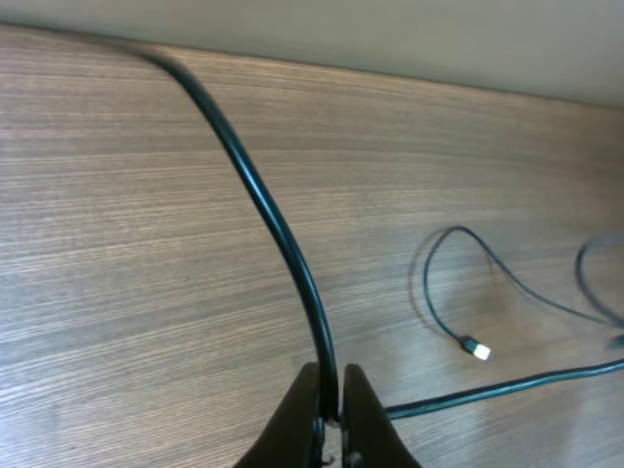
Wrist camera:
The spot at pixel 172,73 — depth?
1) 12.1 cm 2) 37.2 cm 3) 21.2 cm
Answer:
2) 37.2 cm
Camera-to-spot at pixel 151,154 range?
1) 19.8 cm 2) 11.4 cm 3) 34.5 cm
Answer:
3) 34.5 cm
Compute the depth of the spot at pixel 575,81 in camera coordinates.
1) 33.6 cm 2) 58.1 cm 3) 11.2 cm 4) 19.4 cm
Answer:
2) 58.1 cm
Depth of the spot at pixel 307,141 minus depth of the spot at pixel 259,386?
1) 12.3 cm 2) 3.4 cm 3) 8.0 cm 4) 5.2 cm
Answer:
3) 8.0 cm
